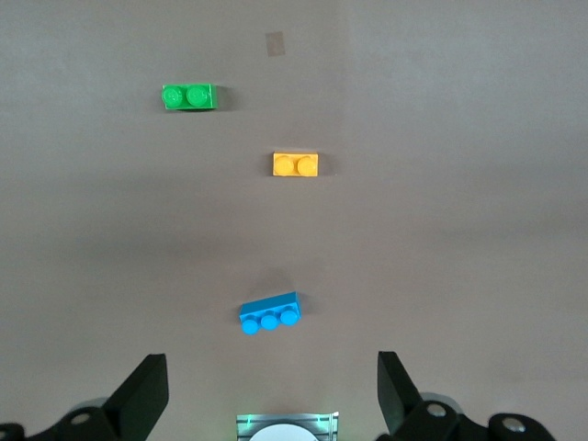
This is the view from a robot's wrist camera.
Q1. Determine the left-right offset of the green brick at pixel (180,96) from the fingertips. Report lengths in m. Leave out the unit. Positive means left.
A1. 0.138

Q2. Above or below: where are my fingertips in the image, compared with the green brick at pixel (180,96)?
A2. Below.

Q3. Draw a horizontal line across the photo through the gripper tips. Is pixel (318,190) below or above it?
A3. Above.

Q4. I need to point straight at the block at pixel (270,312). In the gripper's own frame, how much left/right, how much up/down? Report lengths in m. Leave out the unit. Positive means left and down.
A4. (0.032, 0.113)

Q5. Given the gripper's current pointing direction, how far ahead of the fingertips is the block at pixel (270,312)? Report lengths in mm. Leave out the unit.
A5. 393

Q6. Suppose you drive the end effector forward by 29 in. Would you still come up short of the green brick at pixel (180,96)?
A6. No.

